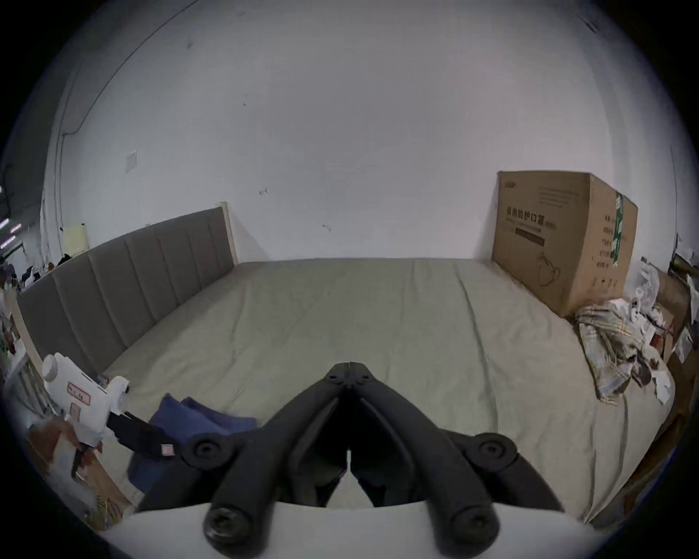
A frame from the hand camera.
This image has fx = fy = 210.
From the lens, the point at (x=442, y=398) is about 31 cm away.
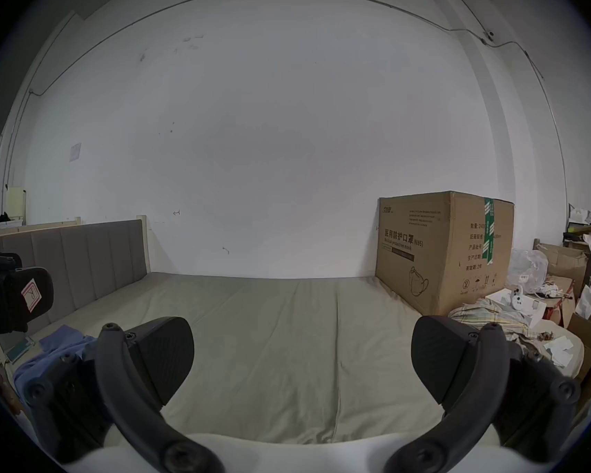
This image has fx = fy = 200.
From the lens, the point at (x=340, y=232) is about 114 cm away.
